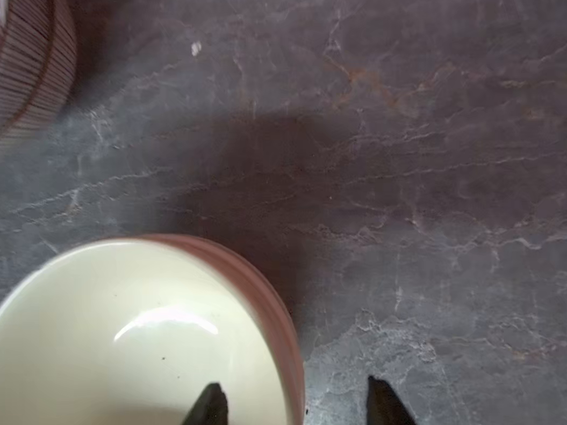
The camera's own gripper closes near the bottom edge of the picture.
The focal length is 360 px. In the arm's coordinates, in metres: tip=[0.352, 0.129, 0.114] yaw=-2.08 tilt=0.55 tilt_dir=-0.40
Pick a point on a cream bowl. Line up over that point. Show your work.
Cream bowl: pixel (137, 319)
Going straight down, the gripper lands at: (304, 313)
Gap right in the image ≈ -0.074 m
Gap up in the image ≈ 0.005 m
Image right, in the arm's axes = (cos(yaw), sin(yaw)) = (cos(-2.08), sin(-2.08)) = (-0.487, -0.873)
Image up, in the arm's axes = (-sin(yaw), cos(yaw)) = (0.873, -0.487)
Move = gap right * image right + gap up * image up = -0.074 * (-0.487, -0.873) + 0.005 * (0.873, -0.487) = (0.040, 0.062) m
Goal = tip + move = (0.352, 0.129) + (0.040, 0.062) = (0.392, 0.191) m
Length of the move = sqrt(0.040^2 + 0.062^2) = 0.074 m
Lined up before the move (within 0.02 m)? 0.074 >= 0.02, so no
